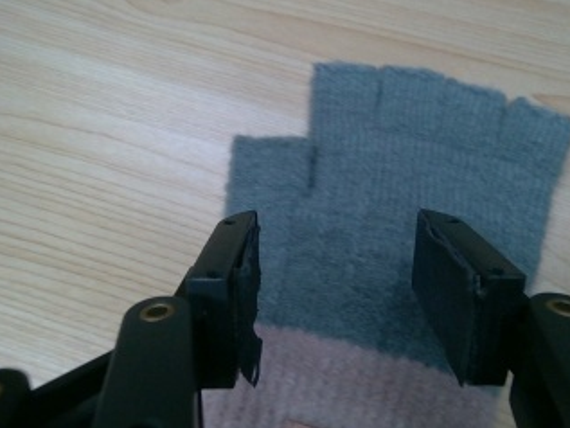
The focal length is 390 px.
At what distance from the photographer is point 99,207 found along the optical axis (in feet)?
0.485

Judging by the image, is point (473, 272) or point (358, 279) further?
point (358, 279)

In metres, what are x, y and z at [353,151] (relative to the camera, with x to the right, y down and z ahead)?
(0.024, -0.022, 0.136)

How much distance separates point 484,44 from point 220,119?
109 mm

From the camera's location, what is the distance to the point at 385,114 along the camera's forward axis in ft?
0.475

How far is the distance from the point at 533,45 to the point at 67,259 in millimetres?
197

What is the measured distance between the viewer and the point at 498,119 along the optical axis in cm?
14.2

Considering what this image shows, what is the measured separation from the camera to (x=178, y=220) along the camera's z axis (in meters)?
0.143

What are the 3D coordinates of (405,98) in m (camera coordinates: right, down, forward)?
(0.045, -0.044, 0.144)

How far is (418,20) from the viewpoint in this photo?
156mm

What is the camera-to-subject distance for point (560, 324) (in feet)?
0.197

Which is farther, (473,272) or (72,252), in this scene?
(72,252)

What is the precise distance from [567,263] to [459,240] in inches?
3.22

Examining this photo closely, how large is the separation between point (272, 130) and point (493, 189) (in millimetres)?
84

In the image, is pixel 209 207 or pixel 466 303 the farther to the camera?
pixel 209 207

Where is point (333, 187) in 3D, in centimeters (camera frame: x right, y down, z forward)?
(1.6, -0.9, 12.8)

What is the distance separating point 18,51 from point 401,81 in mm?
163

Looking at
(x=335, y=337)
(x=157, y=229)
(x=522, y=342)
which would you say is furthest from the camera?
(x=157, y=229)

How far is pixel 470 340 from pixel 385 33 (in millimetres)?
130

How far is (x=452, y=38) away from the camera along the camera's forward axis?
0.153 m

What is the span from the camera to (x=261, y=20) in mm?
165

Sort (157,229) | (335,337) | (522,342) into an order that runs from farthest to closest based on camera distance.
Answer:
(157,229) > (335,337) > (522,342)

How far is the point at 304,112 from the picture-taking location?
150mm
